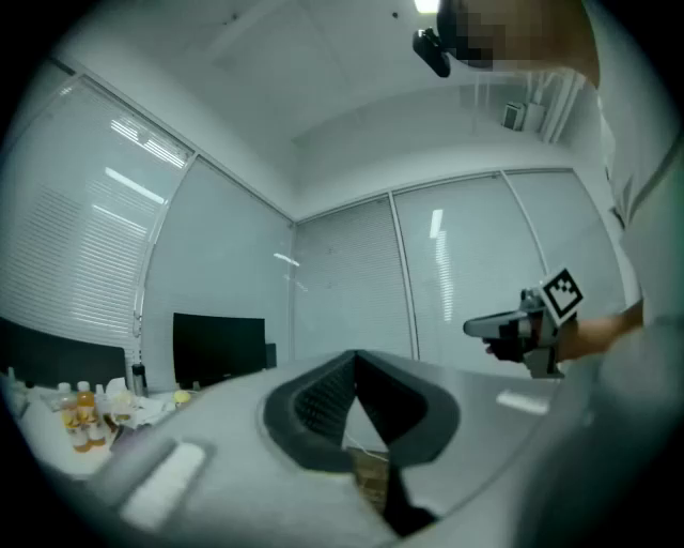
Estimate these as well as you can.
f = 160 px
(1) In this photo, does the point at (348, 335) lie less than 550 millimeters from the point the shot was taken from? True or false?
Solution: False
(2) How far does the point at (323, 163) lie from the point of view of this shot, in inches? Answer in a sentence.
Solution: The point at (323, 163) is at a depth of 73.8 inches.
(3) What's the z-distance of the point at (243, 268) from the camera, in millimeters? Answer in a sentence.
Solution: Relative to the camera, the point at (243, 268) sits at a depth of 1159 millimeters.
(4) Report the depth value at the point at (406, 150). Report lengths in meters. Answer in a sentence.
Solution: The z-distance from the camera to the point at (406, 150) is 1.433 meters.
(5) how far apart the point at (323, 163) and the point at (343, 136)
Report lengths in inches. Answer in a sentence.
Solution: The point at (323, 163) and the point at (343, 136) are 21.1 inches apart.
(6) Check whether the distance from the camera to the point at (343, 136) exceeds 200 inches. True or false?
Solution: False
